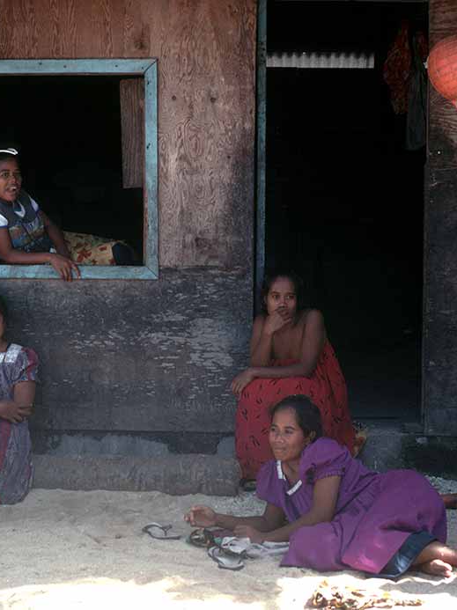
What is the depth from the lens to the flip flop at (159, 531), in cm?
422.7
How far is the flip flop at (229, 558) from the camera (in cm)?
382.4
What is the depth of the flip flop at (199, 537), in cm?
405.9
